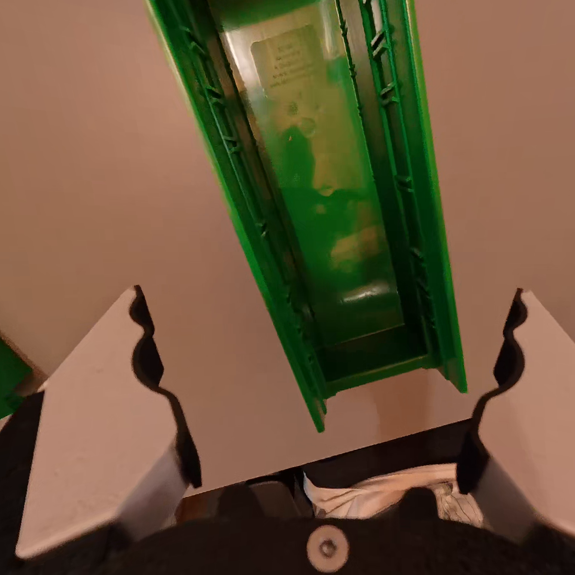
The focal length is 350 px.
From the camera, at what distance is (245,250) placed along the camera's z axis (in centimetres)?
18.4

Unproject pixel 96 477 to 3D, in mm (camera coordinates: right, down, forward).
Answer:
(-34, 35, 65)

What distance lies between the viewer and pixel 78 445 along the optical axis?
0.072 m

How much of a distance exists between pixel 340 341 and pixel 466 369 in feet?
0.621

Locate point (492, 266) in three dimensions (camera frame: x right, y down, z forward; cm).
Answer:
(21.7, -2.2, 34.0)

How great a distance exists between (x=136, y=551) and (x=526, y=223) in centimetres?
39.2

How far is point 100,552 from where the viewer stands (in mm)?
55

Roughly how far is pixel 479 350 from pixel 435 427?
0.391ft

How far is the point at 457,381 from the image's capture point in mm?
213

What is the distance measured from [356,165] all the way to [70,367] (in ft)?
0.737

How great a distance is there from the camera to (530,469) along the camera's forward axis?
0.186 ft

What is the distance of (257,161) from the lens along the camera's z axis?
0.821 feet

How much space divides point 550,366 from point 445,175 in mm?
278

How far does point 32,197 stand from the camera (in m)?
0.342

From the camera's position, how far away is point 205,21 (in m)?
0.219

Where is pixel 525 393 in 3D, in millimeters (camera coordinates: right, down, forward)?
(56, 25, 72)

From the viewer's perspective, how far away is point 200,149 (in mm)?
320
